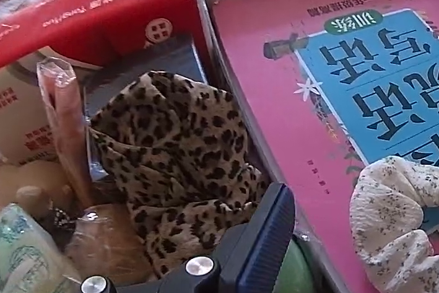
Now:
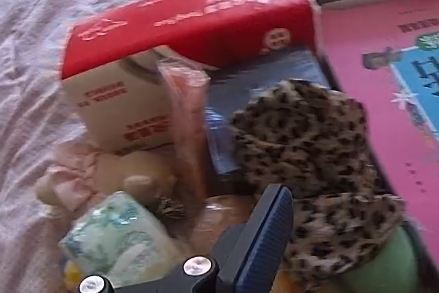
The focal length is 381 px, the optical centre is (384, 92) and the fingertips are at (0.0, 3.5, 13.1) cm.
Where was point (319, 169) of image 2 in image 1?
[187, 173]
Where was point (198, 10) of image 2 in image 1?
[82, 6]
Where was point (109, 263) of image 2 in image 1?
[3, 280]
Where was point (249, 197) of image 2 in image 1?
[123, 206]
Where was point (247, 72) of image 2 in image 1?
[130, 69]
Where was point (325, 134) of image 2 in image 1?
[187, 133]
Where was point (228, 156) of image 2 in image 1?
[98, 161]
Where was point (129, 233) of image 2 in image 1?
[19, 248]
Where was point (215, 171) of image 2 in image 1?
[91, 178]
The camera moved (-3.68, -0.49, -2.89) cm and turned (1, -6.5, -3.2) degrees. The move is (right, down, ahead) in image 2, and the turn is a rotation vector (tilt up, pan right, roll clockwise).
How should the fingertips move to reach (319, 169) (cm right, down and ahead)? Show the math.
Match in image 1: (187, 173)
Lens distortion: too large to triangulate
Estimated depth ≈ 17.8 cm
Right of the camera = (x − centre x) × depth ÷ focal length = (319 − 384) × 17.8 ÷ 381 = -3.0 cm
Down from the camera = (y − centre y) × depth ÷ focal length = (169 − 92) × 17.8 ÷ 381 = 3.6 cm
Offset = (right, down, depth) − fingertips = (-3.0, 3.6, 17.8) − (0.0, 3.5, 13.1) = (-3.0, 0.1, 4.7) cm
Between the fingers? no
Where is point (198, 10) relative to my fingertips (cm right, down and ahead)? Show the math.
Match in image 1: (82, 6)
Lens distortion: too large to triangulate
Estimated depth ≈ 21.8 cm
Right of the camera ≈ -11.8 cm
Down from the camera ≈ -5.2 cm
Offset = (right, down, depth) − fingertips = (-11.8, -5.2, 21.8) − (0.0, 3.5, 13.1) = (-11.8, -8.7, 8.7) cm
Between the fingers? no
